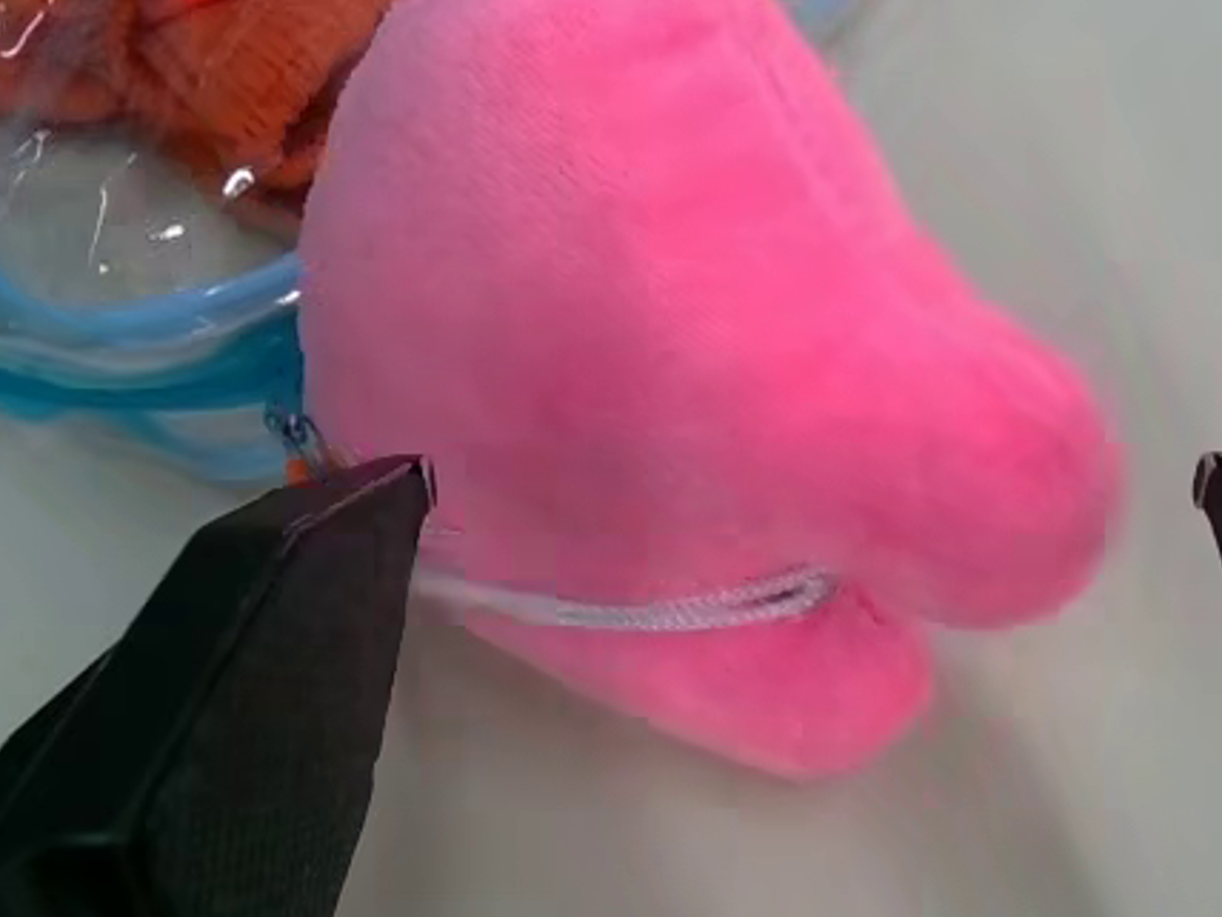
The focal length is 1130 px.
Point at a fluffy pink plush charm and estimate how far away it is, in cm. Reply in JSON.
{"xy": [629, 281], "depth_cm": 10.3}
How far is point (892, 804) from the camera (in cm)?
14.7
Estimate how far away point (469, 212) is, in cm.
10.6
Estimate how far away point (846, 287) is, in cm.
10.4
